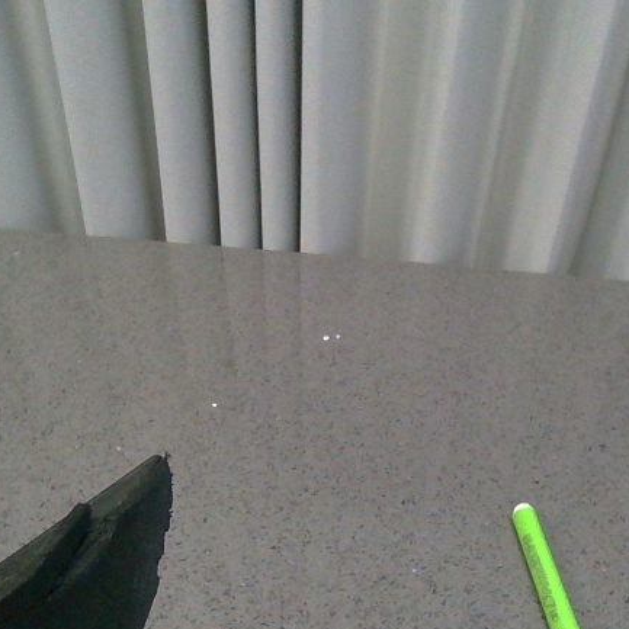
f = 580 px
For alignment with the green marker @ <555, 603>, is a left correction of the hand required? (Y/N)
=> N.
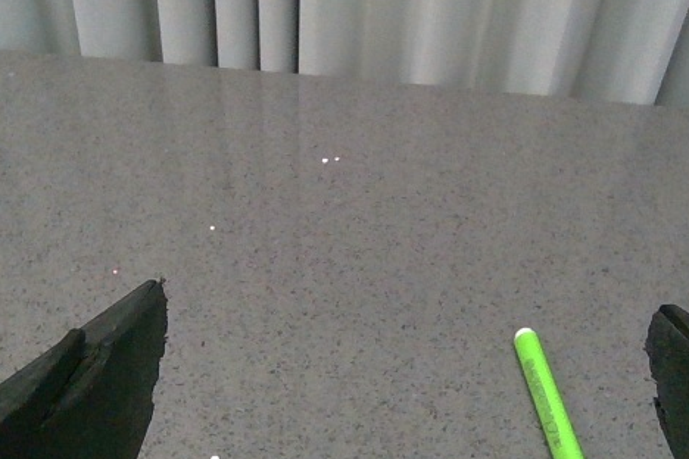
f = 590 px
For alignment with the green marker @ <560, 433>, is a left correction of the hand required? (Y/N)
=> N.
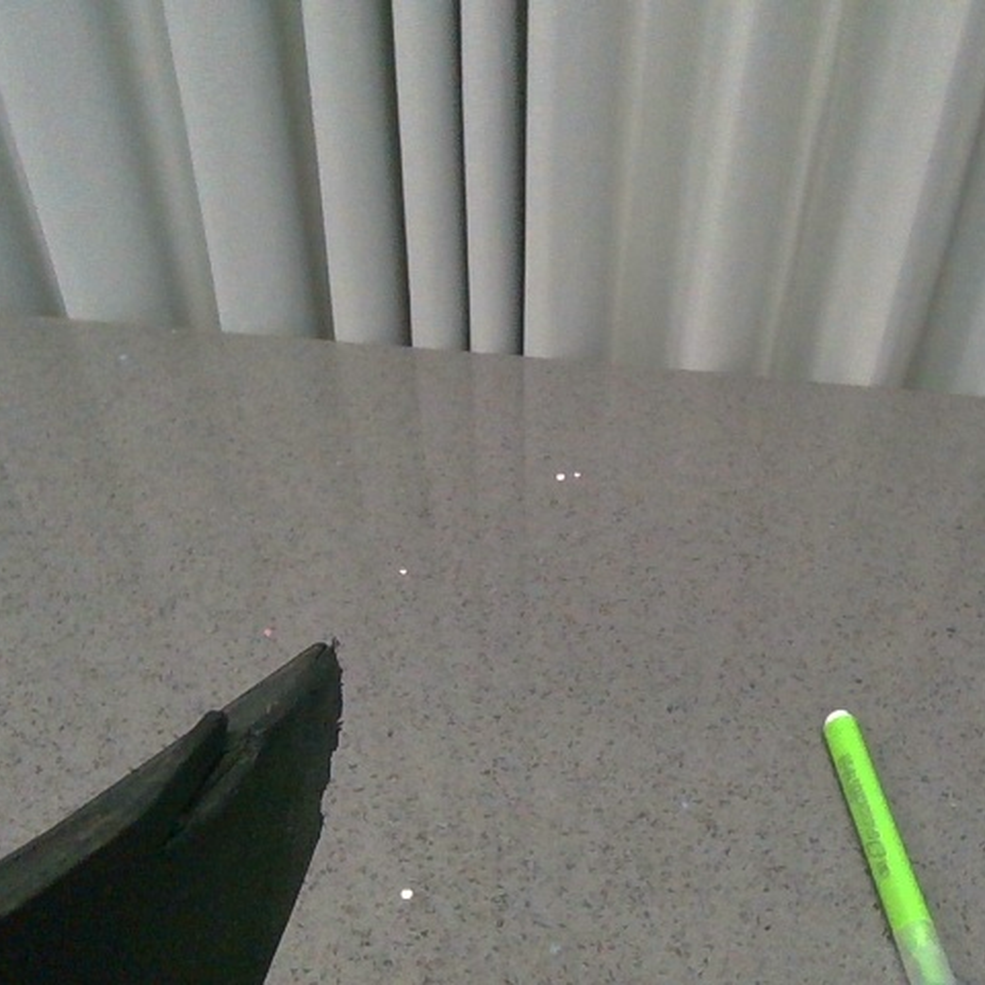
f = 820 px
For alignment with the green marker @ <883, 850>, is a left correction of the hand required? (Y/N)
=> N.
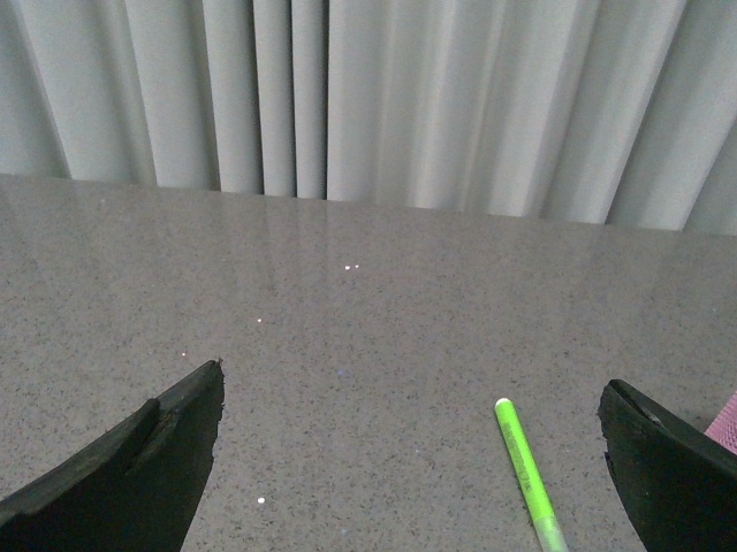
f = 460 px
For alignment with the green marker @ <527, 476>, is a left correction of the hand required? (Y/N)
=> N.
